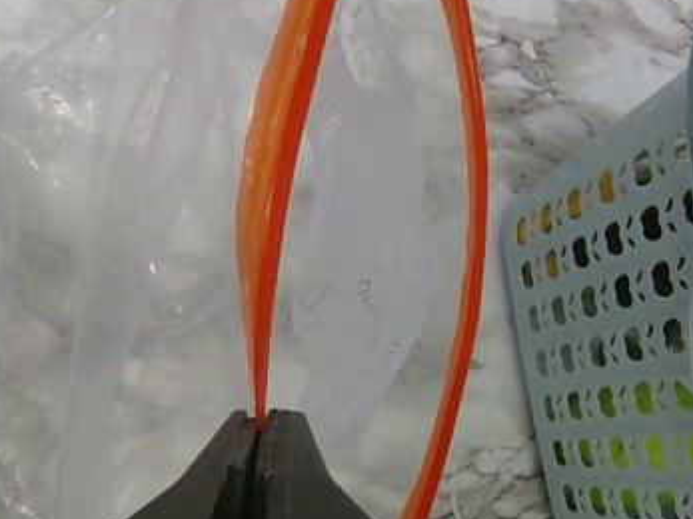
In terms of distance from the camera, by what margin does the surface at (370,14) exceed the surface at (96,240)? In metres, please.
0.083 m
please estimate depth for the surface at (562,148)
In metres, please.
0.456 m
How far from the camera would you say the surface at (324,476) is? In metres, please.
0.106 m
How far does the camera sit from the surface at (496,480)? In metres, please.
0.395 m
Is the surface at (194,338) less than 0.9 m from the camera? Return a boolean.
true
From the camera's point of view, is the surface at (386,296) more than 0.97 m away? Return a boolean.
false
